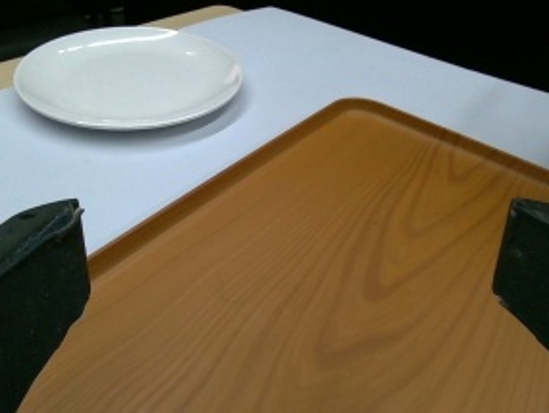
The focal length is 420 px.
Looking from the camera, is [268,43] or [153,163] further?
[268,43]

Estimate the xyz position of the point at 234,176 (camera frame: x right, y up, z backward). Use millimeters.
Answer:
(-29, 21, -293)

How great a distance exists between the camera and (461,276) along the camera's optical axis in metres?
0.252

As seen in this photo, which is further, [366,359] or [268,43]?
[268,43]

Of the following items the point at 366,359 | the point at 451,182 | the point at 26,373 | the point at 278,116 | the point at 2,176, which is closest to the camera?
the point at 26,373

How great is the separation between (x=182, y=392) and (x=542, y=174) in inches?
12.37

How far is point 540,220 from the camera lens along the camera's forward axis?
8.2 centimetres

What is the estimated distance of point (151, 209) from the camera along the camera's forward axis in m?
0.270

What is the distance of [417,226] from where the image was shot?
28.2 cm

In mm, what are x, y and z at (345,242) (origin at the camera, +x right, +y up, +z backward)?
(44, -22, -262)

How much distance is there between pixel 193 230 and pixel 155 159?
0.085 metres

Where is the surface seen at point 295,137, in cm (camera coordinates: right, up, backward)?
(1.7, 5.6, -34.2)

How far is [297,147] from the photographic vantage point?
0.339 meters

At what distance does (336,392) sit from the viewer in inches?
7.43

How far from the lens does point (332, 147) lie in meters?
0.344

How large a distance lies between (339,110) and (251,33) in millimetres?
210

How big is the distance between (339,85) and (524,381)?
320 mm

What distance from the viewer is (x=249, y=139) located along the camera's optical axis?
13.57 inches

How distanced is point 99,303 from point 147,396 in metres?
0.056

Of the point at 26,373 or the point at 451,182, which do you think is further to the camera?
the point at 451,182

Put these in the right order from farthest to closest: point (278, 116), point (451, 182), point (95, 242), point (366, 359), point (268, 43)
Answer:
1. point (268, 43)
2. point (278, 116)
3. point (451, 182)
4. point (95, 242)
5. point (366, 359)

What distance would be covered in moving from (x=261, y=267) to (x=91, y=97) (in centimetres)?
23.5

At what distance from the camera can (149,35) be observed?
1.458ft
